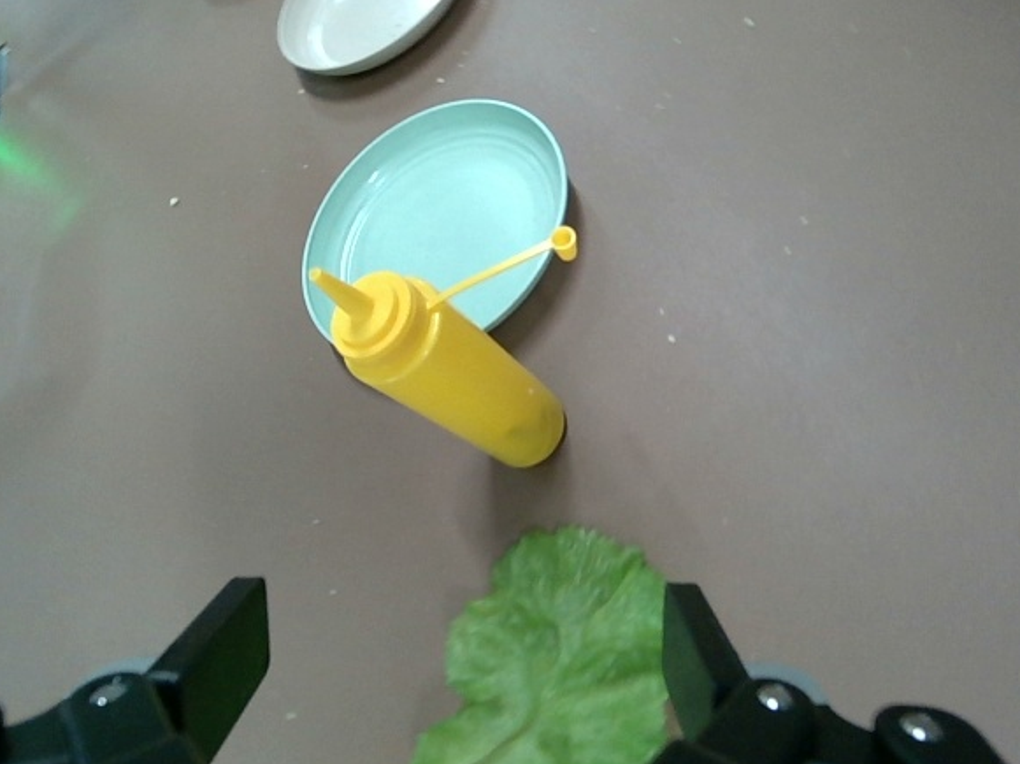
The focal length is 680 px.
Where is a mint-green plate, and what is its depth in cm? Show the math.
Pixel: (460, 188)
Edges: (303, 265), (556, 138)
Apparent span = sqrt((556 - 303)^2 + (265 - 138)^2) = 283 px
Physical span: about 19.8 cm
Depth = focal length * physical span / apparent span = 680 * 19.8 / 283 = 47.6 cm
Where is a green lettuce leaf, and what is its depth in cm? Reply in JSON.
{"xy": [553, 659], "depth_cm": 31.8}
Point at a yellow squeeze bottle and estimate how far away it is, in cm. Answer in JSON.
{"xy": [404, 343], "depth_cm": 25.3}
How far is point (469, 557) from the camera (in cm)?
36.8
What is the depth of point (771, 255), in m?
0.364
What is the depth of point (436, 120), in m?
0.488
